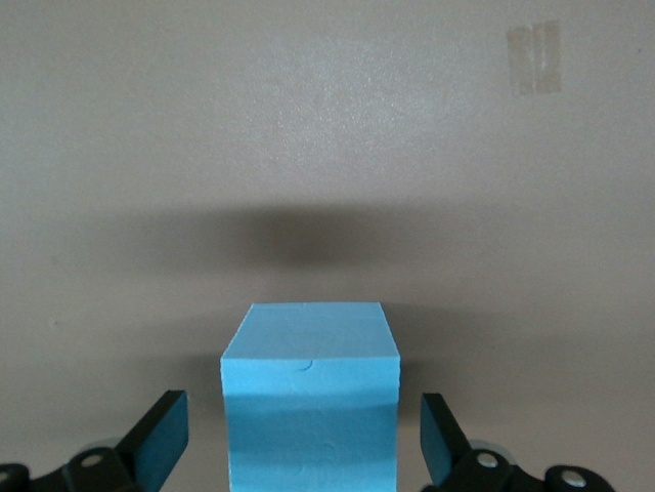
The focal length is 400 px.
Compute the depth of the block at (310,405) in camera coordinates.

5.4in

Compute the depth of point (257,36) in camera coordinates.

6.4in

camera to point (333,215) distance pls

7.0in

